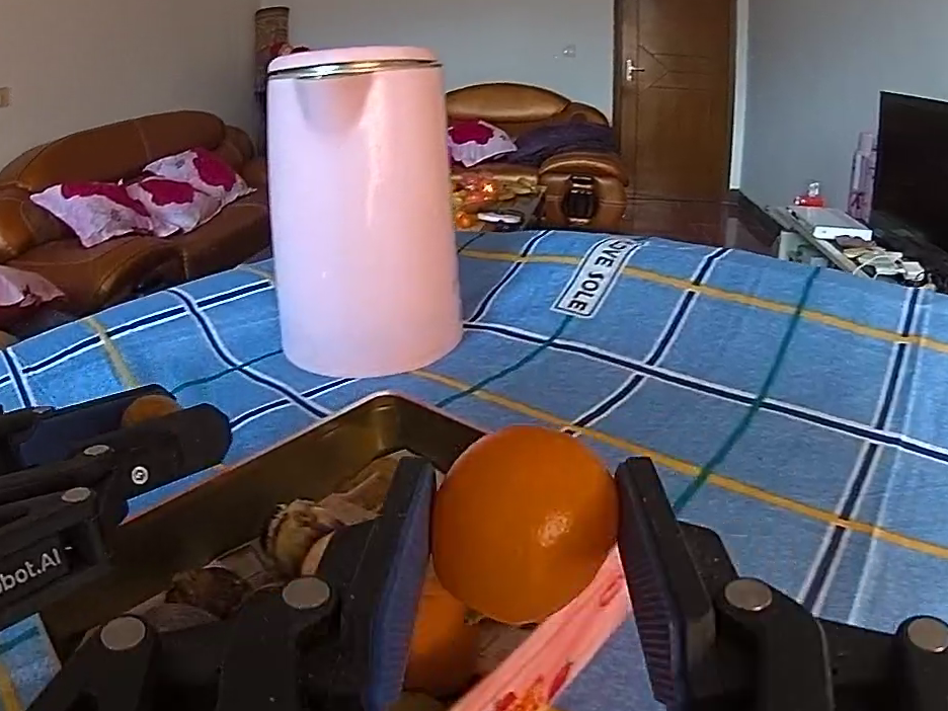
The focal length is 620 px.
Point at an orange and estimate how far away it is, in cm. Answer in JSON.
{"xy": [526, 509], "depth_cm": 10.7}
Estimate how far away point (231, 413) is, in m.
0.350
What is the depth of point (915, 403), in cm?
31.9
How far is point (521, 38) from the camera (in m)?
3.984
